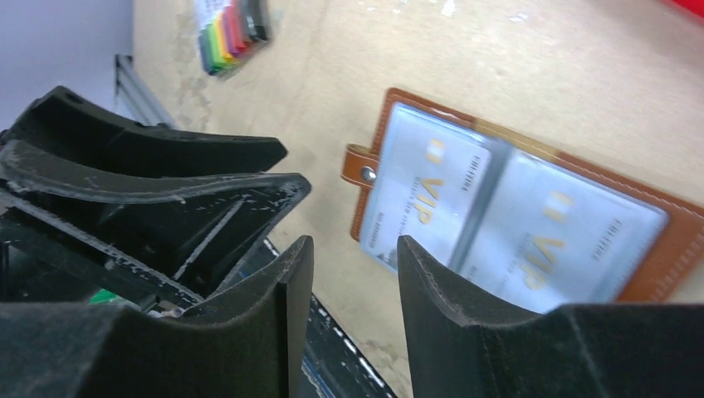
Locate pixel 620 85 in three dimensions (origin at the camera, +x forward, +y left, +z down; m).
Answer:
(0.137, -0.101, -0.046)

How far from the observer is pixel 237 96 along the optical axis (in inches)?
13.26

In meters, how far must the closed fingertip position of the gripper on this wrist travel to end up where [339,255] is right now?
0.125

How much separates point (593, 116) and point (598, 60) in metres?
0.022

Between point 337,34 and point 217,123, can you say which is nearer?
point 337,34

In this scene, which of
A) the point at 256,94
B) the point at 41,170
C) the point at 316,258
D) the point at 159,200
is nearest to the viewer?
the point at 41,170

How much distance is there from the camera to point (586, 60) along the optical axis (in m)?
0.144

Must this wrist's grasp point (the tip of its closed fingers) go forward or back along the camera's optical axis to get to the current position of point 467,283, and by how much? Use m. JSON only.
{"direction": "back", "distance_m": 0.056}

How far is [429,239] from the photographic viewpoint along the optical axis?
0.195m

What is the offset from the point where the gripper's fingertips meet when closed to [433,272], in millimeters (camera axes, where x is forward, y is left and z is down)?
(-49, -23, 4)

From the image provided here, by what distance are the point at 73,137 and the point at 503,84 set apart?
0.213m

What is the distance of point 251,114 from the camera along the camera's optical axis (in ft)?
1.061

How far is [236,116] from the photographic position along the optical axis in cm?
34.3

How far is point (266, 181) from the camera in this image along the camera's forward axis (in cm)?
17.7

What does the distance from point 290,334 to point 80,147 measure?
0.549 feet

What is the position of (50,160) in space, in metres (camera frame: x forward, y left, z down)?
(0.134, 0.116, -0.017)

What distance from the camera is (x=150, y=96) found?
0.497 m

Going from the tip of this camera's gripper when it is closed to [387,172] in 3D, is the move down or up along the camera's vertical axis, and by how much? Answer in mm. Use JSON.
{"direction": "up", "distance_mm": 34}

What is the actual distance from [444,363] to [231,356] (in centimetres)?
3.7

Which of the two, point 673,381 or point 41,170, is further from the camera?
point 41,170

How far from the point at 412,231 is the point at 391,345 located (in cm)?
9.5

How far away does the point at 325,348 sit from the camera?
11.83 inches

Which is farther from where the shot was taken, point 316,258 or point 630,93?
point 316,258

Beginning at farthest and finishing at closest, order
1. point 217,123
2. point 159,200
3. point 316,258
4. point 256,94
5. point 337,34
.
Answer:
point 217,123 → point 256,94 → point 316,258 → point 337,34 → point 159,200

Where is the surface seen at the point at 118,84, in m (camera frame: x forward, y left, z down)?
(0.581, 0.392, -0.196)

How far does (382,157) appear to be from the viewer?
208mm

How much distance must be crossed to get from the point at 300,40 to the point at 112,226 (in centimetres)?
18.1
